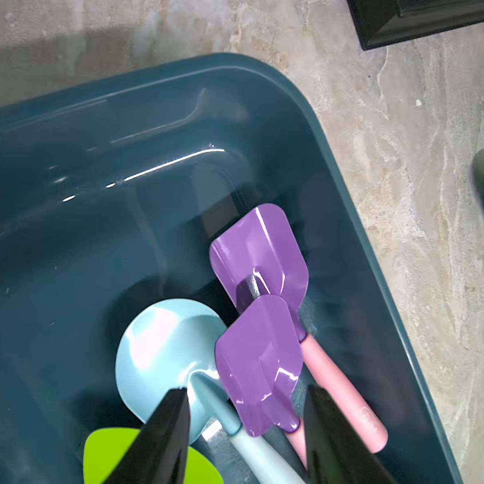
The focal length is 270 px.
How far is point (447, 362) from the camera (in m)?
0.28
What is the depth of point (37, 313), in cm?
15.7
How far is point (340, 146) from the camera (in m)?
0.25
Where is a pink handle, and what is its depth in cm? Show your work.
Position in the image: (328, 375)
Edge pixels: (302, 341), (383, 447)
Apparent size = √((383 − 302)² + (447 − 341)²) = 133 px
True size ≈ 10.0 cm
Distance from the camera = focal length × true size / apparent size = 270 × 10.0 / 133 = 20.3 cm
